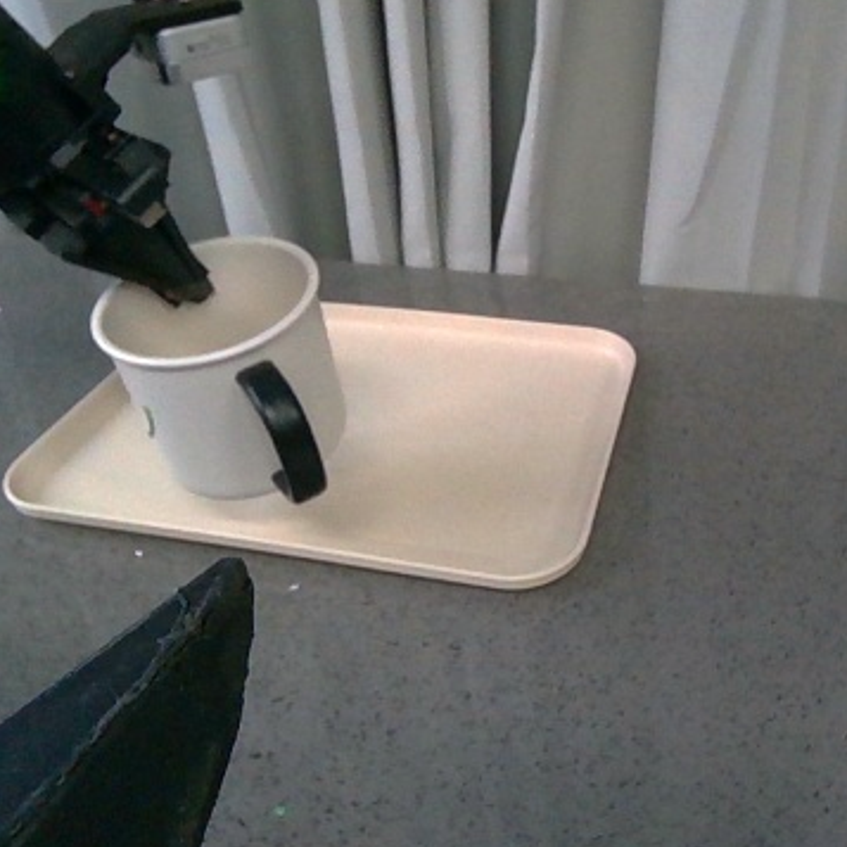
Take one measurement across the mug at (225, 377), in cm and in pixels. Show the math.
Physical size ≈ 8.9 cm
Edge pixels: (131, 396), (331, 356)
Size in pixels = √((331 − 131)² + (396 − 356)²) = 204 px
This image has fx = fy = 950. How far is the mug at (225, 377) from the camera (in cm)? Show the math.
Depth = focal length × physical size ÷ size in pixels = 950 × 8.9 ÷ 204 = 41.4 cm
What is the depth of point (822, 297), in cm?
67.1
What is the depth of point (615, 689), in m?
0.383
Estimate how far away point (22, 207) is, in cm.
36.5
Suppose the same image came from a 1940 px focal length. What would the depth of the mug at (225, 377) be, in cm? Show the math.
Depth = focal length × physical size ÷ size in pixels = 1940 × 8.9 ÷ 204 = 84.6 cm
